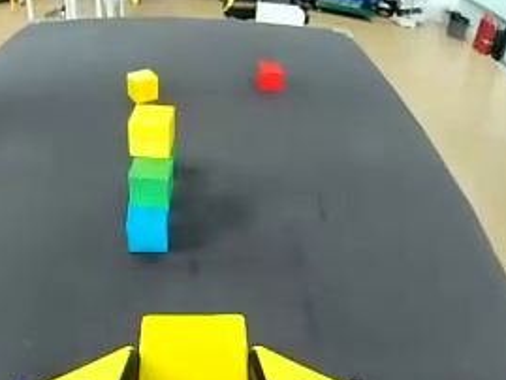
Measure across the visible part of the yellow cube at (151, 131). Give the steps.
True size ≈ 4.1 cm
Edges: (151, 104), (151, 157)
Size in the image = 157 - 104 = 53 px
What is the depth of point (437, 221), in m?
0.344
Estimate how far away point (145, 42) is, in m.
0.629
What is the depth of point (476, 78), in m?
2.755
